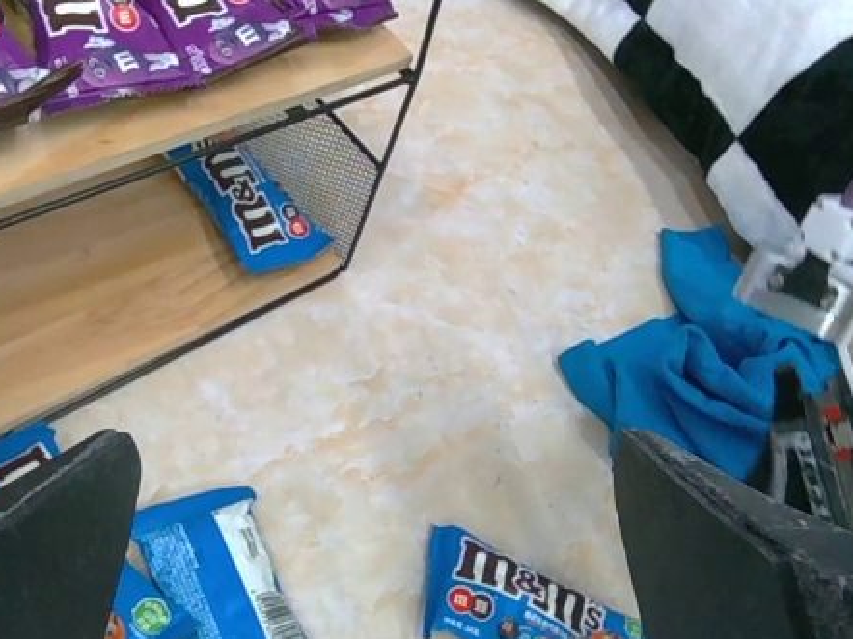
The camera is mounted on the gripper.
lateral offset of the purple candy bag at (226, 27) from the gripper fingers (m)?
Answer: 0.062 m left.
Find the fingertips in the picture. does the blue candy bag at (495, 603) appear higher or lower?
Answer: Lower.
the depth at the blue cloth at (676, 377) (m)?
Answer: 0.515 m.
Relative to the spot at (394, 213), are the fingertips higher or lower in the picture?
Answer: Lower.
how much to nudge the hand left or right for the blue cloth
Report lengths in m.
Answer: 0.186 m right.
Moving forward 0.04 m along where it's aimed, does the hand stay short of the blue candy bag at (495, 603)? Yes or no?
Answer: Yes.
